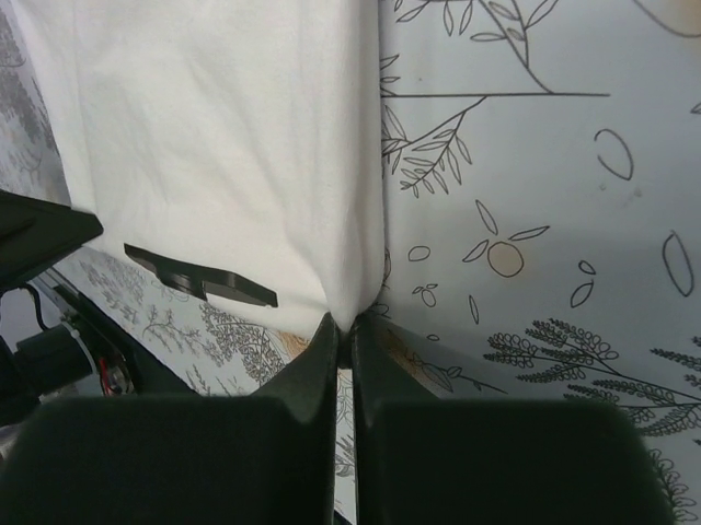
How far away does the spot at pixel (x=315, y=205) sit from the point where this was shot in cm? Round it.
13 centimetres
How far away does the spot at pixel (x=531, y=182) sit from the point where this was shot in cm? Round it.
9 centimetres
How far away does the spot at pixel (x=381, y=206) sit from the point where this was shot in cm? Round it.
12 centimetres
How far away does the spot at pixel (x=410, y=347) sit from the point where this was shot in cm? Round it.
14 centimetres
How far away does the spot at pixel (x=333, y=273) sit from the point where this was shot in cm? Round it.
13 centimetres
